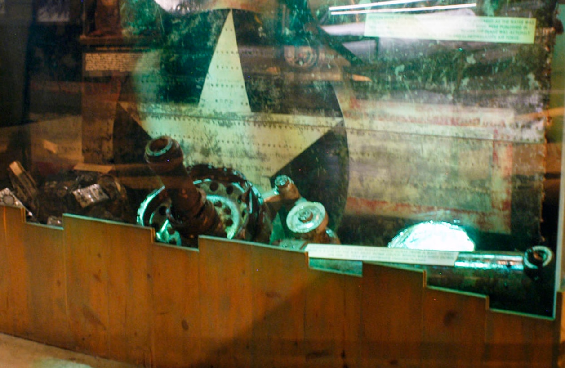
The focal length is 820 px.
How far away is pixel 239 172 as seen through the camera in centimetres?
263

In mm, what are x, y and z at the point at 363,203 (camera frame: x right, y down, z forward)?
(245, 57, 2470)

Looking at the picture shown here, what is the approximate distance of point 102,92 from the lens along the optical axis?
2812mm

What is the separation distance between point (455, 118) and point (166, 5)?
1.01 m

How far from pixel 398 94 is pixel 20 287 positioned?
163cm

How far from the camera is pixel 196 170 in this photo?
2.69 m

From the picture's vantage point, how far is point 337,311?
2.47m

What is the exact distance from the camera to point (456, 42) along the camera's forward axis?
226 centimetres

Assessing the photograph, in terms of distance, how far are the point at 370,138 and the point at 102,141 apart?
975 mm

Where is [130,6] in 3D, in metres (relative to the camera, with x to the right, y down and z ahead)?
(-0.51, -0.59, 2.70)

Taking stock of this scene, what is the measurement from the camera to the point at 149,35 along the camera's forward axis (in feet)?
8.80

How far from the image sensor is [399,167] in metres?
2.41

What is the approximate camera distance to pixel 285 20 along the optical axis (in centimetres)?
247

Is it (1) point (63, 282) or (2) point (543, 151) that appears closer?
(2) point (543, 151)

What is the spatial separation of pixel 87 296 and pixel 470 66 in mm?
1560

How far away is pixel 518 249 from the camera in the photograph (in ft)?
7.53

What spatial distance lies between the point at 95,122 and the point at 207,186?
489mm

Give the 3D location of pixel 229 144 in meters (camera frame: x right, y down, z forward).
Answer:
(-0.17, -0.13, 2.63)

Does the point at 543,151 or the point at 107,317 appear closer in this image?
the point at 543,151

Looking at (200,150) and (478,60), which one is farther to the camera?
(200,150)

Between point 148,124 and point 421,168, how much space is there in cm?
94
